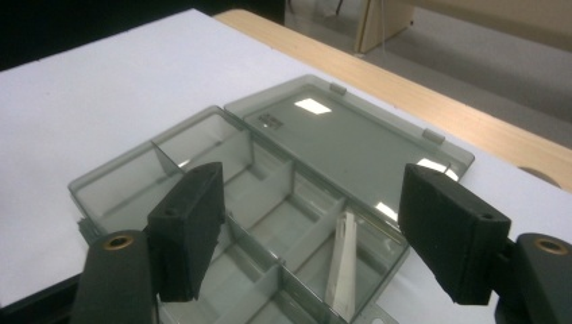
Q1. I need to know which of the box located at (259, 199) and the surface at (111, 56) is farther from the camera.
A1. the surface at (111, 56)

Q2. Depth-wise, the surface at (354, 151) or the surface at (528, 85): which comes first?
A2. the surface at (354, 151)

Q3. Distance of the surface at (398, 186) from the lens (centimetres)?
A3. approx. 24.9 cm

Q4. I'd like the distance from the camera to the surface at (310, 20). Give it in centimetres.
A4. approx. 199.1 cm

